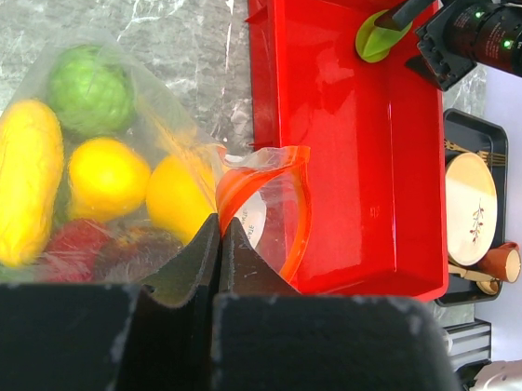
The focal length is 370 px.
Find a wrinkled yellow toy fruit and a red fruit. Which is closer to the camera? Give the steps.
Wrinkled yellow toy fruit: at (25, 150), depth: about 24.3 cm
Red fruit: at (73, 248), depth: about 29.1 cm
Compare the depths: 24.3 < 29.1
Closer to the camera: wrinkled yellow toy fruit
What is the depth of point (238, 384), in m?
0.03
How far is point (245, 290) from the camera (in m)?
0.07
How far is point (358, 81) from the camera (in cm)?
52.9
